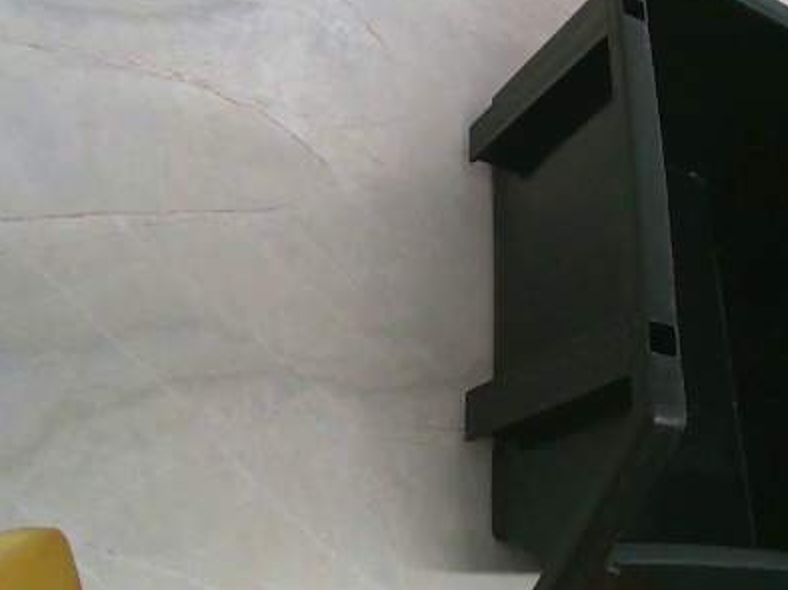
**Question:** how far is the black plastic bin at (735, 295) off the gripper centerline, left or right? Give it in centimeters. No need to be exact. Count right as positive.
**Answer:** 10

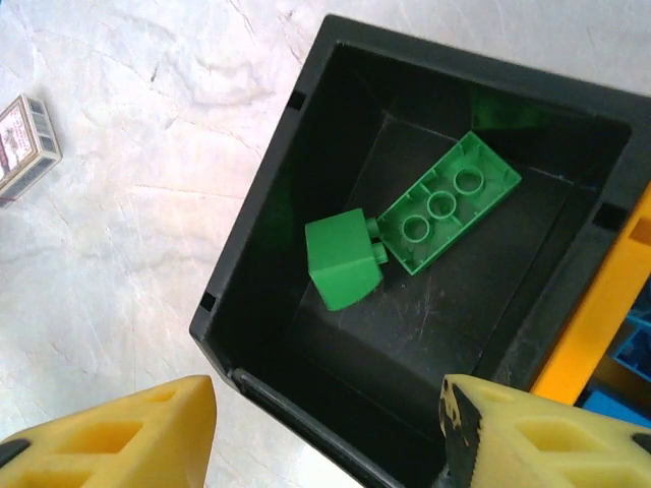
**Question:** how far is the black bin at (254, 229) off the gripper centerline, left or right? Give it in centimeters. No need to be exact. Count right as positive.
**Answer:** -3

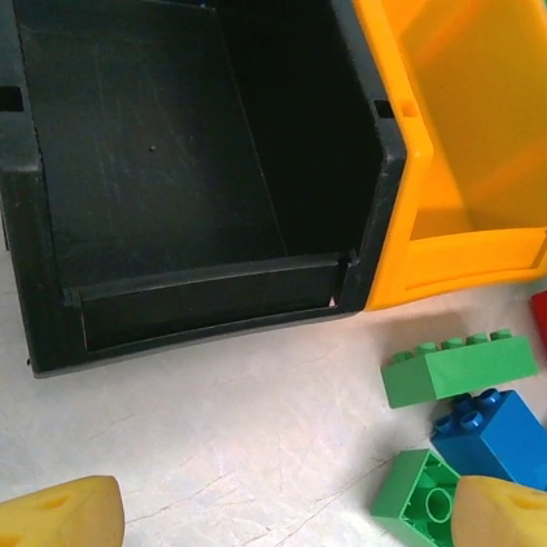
**Question:** how far is the black container at (8, 195) off the gripper centerline, left or right? Give it in centimeters. No need to be exact. Count right as positive.
**Answer:** -6

